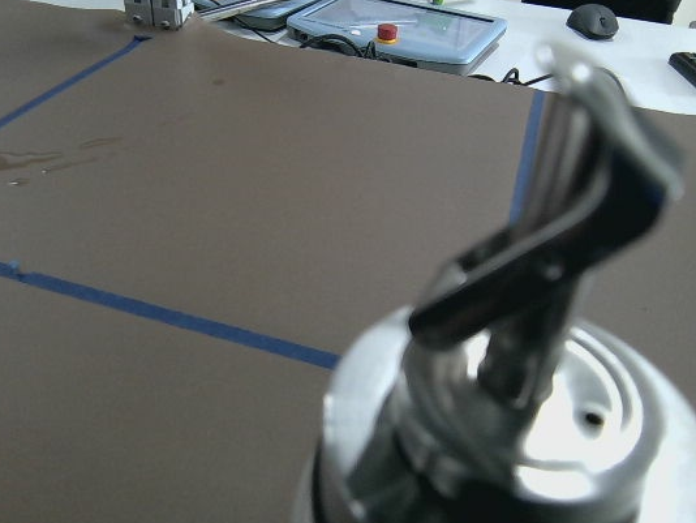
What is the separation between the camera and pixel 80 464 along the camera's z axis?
0.249 meters

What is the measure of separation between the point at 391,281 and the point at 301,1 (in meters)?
0.770

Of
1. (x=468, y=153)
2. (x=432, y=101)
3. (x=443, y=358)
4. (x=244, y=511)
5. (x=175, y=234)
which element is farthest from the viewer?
(x=432, y=101)

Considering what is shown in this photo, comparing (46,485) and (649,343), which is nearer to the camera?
(46,485)

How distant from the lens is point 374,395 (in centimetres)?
14.8

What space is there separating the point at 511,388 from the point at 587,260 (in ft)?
0.108

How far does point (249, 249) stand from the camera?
1.210 feet

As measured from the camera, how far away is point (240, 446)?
0.856 ft

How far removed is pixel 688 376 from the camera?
0.311m

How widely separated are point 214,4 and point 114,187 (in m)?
0.635

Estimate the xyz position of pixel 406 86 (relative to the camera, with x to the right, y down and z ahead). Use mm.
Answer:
(55, -166, 576)

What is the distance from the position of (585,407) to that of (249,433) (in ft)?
0.560

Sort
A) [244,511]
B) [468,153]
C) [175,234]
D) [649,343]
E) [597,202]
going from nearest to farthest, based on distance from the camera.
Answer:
[597,202] < [244,511] < [649,343] < [175,234] < [468,153]

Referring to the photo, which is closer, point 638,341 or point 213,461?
point 213,461

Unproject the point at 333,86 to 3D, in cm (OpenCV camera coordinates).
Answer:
(-1.4, -16.3, 56.5)

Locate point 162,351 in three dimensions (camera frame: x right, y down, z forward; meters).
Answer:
(-0.093, 0.045, 0.300)

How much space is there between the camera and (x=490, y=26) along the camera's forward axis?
0.952 meters

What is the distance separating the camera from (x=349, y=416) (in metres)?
0.145

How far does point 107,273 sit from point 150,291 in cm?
3.1

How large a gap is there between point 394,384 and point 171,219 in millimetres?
281

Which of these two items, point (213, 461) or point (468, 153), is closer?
point (213, 461)

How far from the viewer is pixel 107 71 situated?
56.0 centimetres

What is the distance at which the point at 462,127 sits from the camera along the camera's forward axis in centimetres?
51.7
